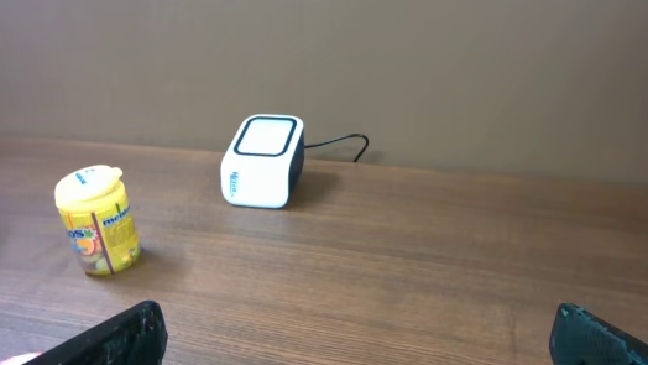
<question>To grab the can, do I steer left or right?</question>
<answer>left</answer>
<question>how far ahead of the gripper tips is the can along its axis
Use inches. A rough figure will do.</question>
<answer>10 inches</answer>
